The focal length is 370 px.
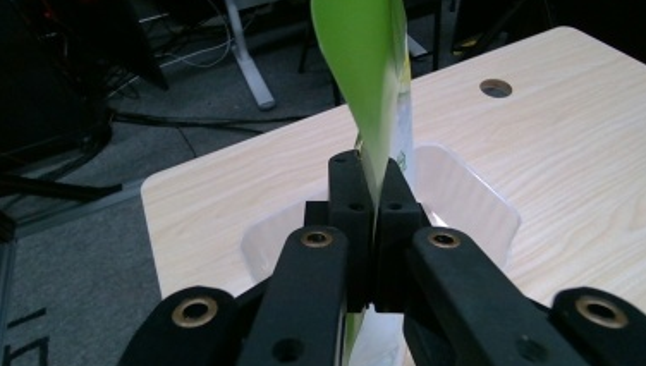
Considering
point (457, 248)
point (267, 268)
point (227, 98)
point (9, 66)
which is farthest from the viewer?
point (227, 98)

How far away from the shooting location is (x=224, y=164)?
52.7 cm

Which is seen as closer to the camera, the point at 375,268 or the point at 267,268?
the point at 375,268

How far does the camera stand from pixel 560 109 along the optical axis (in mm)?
546

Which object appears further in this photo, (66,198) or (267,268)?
(66,198)

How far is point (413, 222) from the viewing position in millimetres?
83

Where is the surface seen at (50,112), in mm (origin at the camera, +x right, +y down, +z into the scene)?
(-929, -241, 1289)

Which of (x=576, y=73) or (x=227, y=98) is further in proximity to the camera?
(x=227, y=98)

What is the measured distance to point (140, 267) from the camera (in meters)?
1.144

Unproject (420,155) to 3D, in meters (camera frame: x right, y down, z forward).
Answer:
(0.105, -0.030, 0.400)

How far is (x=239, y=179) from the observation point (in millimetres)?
506

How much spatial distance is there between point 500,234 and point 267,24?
190.4cm

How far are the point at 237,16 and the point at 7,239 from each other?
117.3cm

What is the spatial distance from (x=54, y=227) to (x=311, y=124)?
1.147 meters

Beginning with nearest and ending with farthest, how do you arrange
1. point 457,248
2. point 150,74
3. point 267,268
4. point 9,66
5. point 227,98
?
point 457,248
point 267,268
point 9,66
point 150,74
point 227,98

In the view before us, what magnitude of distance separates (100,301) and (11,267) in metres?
0.347

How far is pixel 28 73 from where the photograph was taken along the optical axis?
1.167 m

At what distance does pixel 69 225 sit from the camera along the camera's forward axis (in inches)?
49.61

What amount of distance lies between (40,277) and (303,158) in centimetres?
108.9

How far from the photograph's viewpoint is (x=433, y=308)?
0.067 metres

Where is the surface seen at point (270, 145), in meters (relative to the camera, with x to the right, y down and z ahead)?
(-0.075, -0.055, 0.543)

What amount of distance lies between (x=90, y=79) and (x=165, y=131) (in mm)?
438

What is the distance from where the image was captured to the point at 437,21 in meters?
1.303
